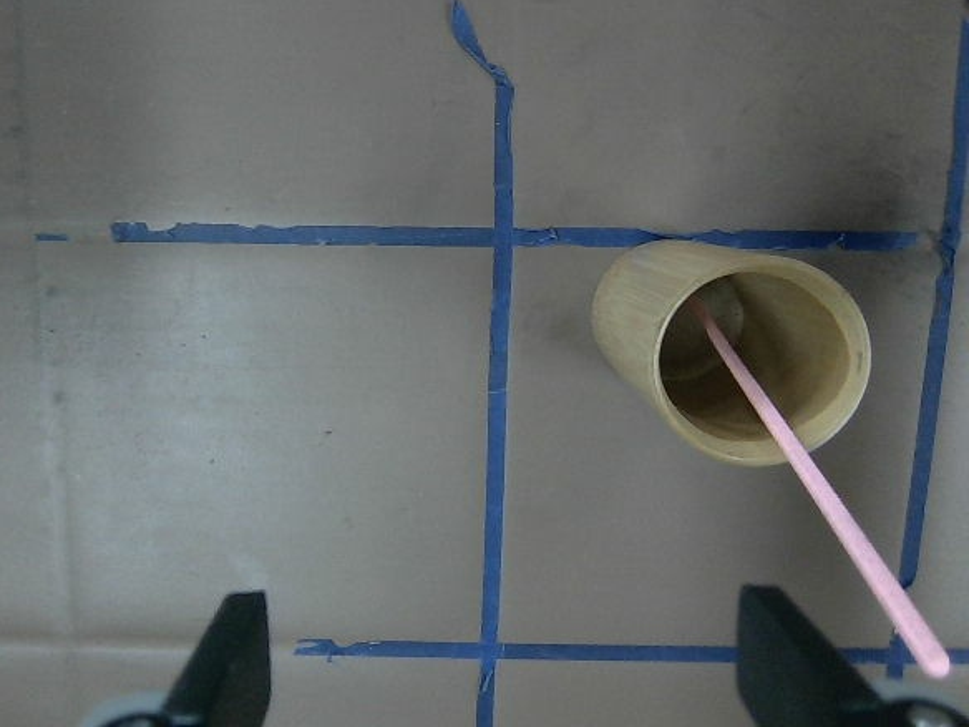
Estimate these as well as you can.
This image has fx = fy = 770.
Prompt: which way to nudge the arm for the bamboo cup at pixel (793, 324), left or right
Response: right

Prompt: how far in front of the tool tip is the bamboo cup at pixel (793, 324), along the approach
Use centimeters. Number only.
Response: 18.8

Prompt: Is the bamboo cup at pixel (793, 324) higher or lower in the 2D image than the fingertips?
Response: higher

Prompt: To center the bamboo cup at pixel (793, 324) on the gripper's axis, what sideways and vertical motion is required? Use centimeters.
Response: right 14.5; up 4.3

